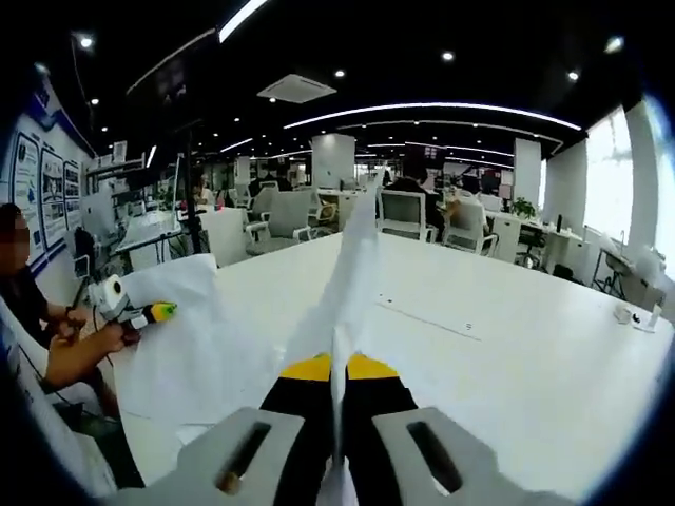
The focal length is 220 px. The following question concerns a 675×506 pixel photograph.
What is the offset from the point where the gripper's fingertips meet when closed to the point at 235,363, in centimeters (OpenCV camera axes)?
(-18.0, 12.2, 18.1)

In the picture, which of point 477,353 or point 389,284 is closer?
point 477,353

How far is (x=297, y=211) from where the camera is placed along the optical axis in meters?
2.197

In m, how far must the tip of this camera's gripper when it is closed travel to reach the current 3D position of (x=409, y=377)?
0.235

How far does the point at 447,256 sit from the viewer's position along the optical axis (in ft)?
2.684

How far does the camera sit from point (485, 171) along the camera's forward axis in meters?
4.919

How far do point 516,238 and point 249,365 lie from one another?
309.9cm

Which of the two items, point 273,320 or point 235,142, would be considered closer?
point 273,320

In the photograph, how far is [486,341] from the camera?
1.147 ft

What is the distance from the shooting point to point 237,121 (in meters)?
4.221

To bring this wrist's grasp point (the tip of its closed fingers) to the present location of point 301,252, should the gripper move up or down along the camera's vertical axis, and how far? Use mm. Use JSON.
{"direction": "up", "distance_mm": 68}

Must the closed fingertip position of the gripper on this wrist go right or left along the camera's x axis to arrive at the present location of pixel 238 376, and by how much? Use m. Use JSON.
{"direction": "left", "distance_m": 0.165}

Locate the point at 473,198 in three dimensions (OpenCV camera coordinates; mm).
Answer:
(1414, -601, 1966)

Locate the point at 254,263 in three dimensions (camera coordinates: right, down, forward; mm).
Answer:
(-286, 24, 725)

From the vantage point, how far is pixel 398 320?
440 millimetres

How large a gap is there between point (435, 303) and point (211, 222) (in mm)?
2020

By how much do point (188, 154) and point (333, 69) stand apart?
2.994 m

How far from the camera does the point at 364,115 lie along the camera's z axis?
4.744 metres

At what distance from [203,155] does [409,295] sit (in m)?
6.619

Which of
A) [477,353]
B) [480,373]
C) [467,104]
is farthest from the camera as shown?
[467,104]

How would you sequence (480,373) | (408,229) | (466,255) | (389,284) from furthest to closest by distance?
1. (408,229)
2. (466,255)
3. (389,284)
4. (480,373)

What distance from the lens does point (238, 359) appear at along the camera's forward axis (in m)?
0.317

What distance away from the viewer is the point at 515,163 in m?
3.617

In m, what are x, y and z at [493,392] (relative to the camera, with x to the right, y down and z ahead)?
(0.242, 0.214, 0.233)

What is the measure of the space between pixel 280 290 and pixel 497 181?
5.789 metres

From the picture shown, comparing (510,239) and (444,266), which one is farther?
(510,239)

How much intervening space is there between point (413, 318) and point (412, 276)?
0.224 m
